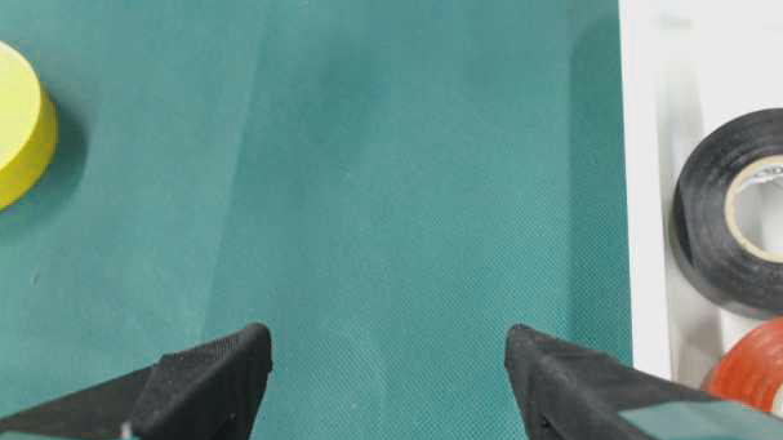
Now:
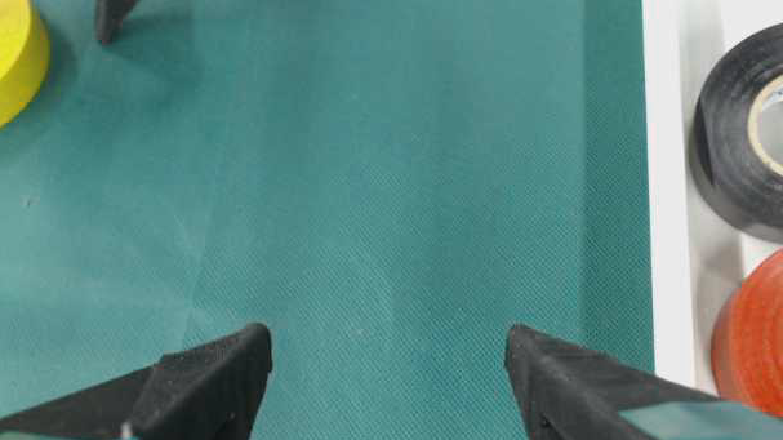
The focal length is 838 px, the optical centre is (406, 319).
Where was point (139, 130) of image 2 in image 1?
[143, 208]
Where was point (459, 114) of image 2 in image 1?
[450, 193]
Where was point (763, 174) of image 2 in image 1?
[739, 255]
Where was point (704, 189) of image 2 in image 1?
[684, 267]
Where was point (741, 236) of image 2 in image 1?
[720, 312]
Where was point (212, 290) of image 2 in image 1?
hidden
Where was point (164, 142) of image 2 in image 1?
[167, 219]
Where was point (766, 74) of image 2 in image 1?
[742, 159]
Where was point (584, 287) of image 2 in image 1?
hidden
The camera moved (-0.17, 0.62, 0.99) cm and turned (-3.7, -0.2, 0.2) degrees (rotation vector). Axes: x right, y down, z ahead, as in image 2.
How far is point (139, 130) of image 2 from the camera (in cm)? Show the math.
In image 1: (143, 208)
Lens distortion: small
With the camera's turn undone = (143, 208) rotated by (3.7, 0.2, -0.2) degrees = (143, 153)
Shift in y = 153 - 130 = 23 px
Pixels from centre = 153 - 319 = -166 px
Depth = (focal length * move down - pixels from centre * move ahead) / shift = (838 * 0.62 - (-166) * 0.99) / 23 = (519.56 - (-164.34)) / 23 = 683.9 / 23 = 29.7 cm
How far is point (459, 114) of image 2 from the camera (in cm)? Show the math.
In image 1: (450, 193)
Lens distortion: small
With the camera's turn undone = (450, 193) rotated by (3.7, 0.2, -0.2) degrees = (453, 137)
Shift in y = 137 - 114 = 23 px
Pixels from centre = 137 - 319 = -182 px
Depth = (focal length * move down - pixels from centre * move ahead) / shift = (838 * 0.62 - (-182) * 0.99) / 23 = (519.56 - (-180.18)) / 23 = 699.74 / 23 = 30.4 cm
